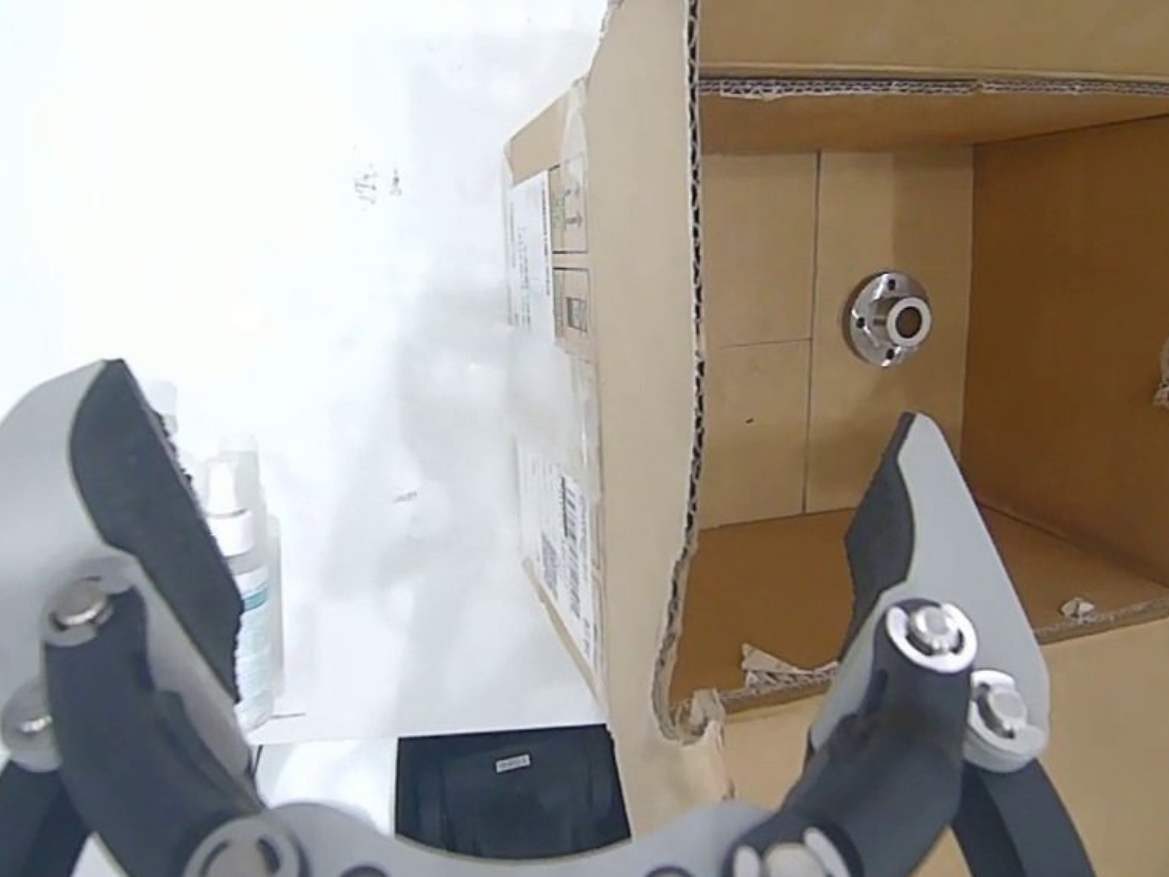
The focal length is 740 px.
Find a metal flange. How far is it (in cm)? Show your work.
Pixel: (888, 320)
Edge pixels: (851, 350), (919, 290)
Span in pixels = sqrt((919 - 851)^2 + (350 - 290)^2) = 91 px
Physical span: about 5.4 cm
Depth = focal length * physical span / span in pixels = 740 * 5.4 / 91 = 43.9 cm
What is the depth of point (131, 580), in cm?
8.4
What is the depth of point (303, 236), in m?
0.37
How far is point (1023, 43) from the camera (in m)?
0.27
